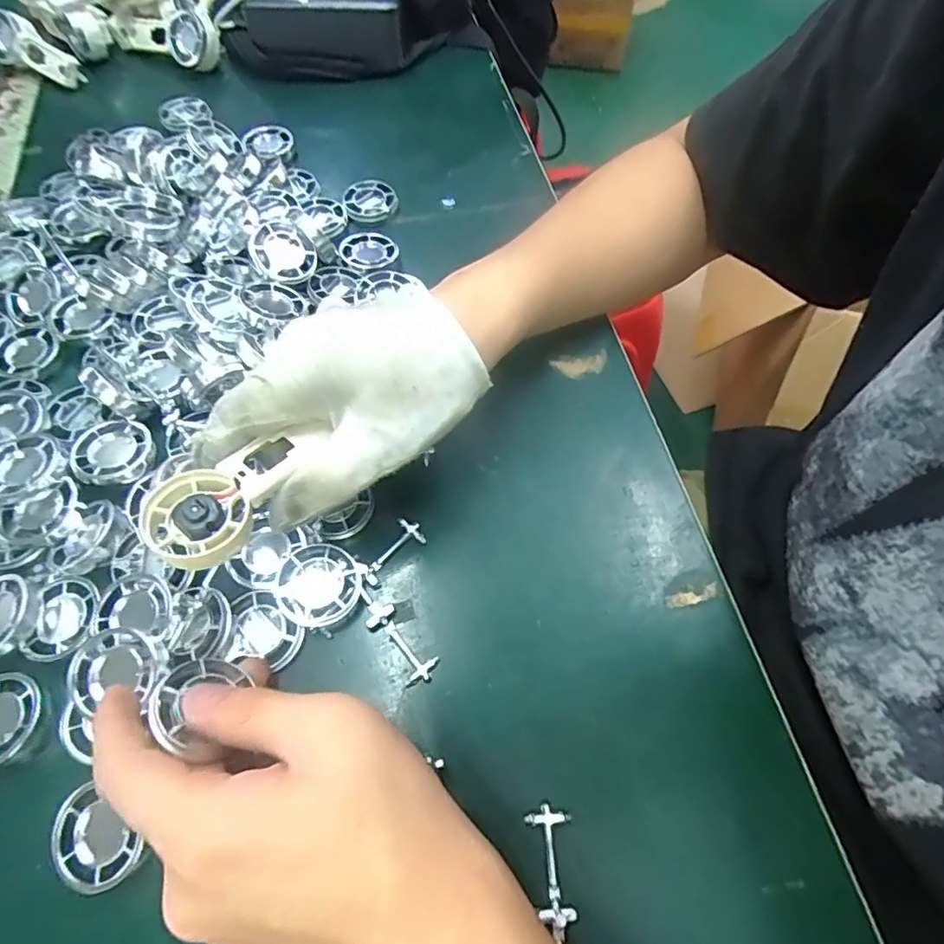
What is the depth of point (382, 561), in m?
0.282
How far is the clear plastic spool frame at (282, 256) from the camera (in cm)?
34.9
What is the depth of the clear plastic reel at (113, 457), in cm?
29.4
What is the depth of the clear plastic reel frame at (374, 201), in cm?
40.2
